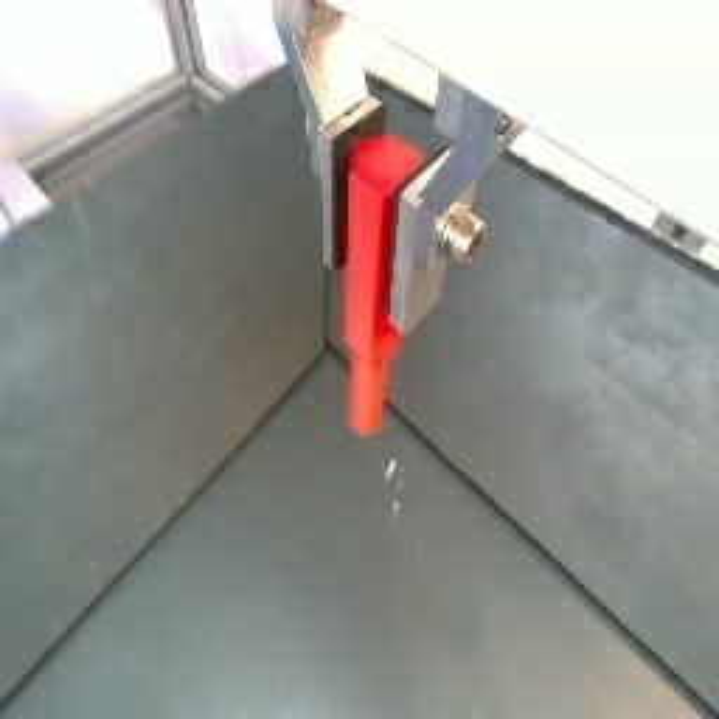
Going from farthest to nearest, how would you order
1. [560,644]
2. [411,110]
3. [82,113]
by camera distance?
[82,113] → [411,110] → [560,644]

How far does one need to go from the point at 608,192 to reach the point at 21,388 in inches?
18.17

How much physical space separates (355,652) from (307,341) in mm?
227

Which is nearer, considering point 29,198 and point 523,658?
point 523,658

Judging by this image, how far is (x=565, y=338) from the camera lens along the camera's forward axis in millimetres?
351

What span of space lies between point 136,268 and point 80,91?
503 mm

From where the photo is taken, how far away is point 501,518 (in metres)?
0.389

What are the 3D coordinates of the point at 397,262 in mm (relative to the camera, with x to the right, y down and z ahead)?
(13, -21, 124)

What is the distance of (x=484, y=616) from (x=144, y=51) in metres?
0.835

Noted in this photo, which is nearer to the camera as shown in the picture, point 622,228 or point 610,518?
point 622,228

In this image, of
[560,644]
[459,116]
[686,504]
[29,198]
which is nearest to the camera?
[459,116]

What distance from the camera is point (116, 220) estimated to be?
1.160ft

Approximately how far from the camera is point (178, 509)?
0.386 metres

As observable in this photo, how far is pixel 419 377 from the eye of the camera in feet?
1.385

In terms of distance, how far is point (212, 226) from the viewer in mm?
396

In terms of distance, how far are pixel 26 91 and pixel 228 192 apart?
0.480 m

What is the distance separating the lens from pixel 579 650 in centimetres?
33.9

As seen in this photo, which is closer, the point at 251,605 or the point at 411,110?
the point at 251,605

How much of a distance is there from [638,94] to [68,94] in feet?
2.780

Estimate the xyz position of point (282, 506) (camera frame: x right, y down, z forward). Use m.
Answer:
(-0.062, 0.097, 0.394)

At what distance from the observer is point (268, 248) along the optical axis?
16.85 inches

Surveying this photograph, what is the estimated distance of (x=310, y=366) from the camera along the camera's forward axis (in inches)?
18.38

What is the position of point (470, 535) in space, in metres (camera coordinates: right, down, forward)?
(0.104, 0.112, 0.381)
